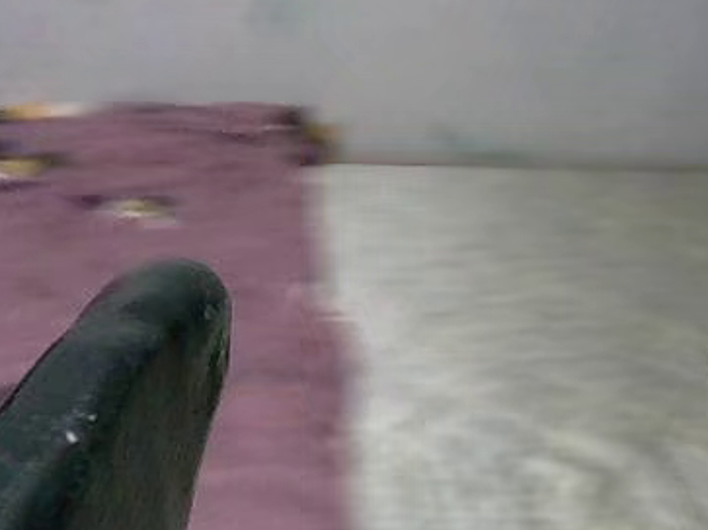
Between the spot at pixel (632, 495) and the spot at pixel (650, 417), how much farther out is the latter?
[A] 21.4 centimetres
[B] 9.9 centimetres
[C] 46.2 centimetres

[B] 9.9 centimetres

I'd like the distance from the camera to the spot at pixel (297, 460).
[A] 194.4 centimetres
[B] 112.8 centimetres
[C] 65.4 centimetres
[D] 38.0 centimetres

[C] 65.4 centimetres

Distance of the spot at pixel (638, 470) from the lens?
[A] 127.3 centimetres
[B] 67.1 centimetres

[B] 67.1 centimetres

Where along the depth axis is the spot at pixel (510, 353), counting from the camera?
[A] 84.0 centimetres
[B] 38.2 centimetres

[A] 84.0 centimetres

